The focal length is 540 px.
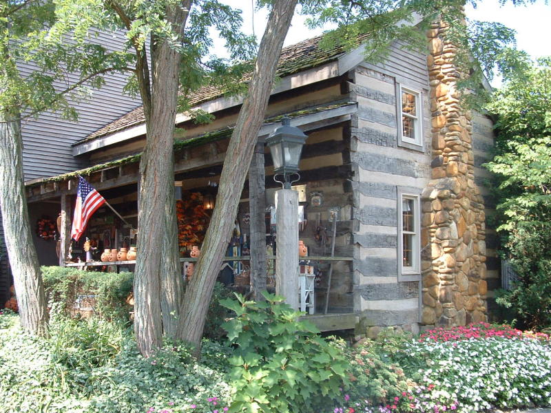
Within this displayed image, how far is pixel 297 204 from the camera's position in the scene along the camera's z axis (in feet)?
21.6

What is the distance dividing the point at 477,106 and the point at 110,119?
10.8 m

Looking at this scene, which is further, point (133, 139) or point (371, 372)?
point (133, 139)

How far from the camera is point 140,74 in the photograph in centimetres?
707

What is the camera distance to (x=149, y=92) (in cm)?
714

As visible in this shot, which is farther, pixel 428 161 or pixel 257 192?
pixel 428 161

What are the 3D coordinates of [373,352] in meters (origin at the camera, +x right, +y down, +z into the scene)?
(1.27, 1.88, 7.01)

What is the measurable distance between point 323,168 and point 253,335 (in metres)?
4.39

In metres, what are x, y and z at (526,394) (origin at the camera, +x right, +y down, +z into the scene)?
(3.49, 2.61, 7.54)

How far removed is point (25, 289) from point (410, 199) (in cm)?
715

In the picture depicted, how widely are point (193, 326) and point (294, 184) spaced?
4.32m

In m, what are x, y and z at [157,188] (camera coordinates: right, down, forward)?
(-1.38, -0.21, 6.34)

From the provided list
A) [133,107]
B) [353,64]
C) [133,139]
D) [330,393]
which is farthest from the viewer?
[133,107]

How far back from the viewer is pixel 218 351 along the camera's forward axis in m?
6.78

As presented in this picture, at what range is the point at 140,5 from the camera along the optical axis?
609cm

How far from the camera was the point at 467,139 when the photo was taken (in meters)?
11.5

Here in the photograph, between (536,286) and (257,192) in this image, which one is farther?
(536,286)

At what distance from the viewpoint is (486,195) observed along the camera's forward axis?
40.8 ft

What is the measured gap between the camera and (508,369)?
7.64 meters

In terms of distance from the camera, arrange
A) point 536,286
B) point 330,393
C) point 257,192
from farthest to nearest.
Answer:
point 536,286, point 257,192, point 330,393

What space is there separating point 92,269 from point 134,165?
3084 millimetres

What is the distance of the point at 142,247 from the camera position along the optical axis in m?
6.31

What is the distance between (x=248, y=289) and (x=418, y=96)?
18.5 feet
